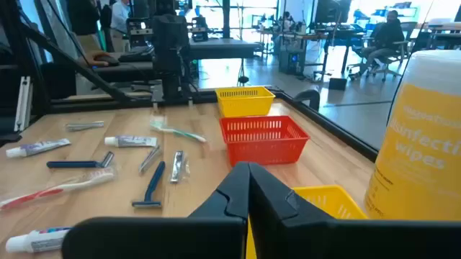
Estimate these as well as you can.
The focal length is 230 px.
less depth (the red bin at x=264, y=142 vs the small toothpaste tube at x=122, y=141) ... red bin
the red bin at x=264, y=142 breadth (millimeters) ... 142
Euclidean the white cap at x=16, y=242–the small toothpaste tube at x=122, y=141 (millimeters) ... 245
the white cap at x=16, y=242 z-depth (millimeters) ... 255
